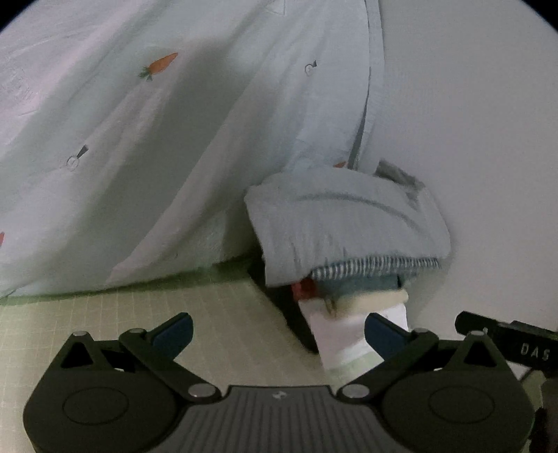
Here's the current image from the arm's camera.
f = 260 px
(1) Estimate the true distance between the surface at (x=279, y=271) and the surface at (x=451, y=147).
[A] 68.5 centimeters
[B] 36.9 centimeters
[C] 19.9 centimeters
Solution: [B] 36.9 centimeters
(2) Estimate the true distance between the surface at (x=405, y=74) and the surface at (x=154, y=358).
[A] 27.0 centimeters
[B] 57.4 centimeters
Solution: [B] 57.4 centimeters
(3) Estimate the true distance between the surface at (x=201, y=104) and the surface at (x=235, y=122).
[A] 6.8 centimeters
[B] 3.4 centimeters
Solution: [A] 6.8 centimeters
(4) Okay, the surface at (x=251, y=40) versus the surface at (x=405, y=74): which one's closer to the camera?
[A] the surface at (x=251, y=40)
[B] the surface at (x=405, y=74)
Solution: [A] the surface at (x=251, y=40)
(5) Give the range difference of the surface at (x=279, y=271) relative to the surface at (x=154, y=358).
[A] 25.3 centimeters
[B] 42.9 centimeters
[C] 123.2 centimeters
[D] 72.7 centimeters
Solution: [A] 25.3 centimeters
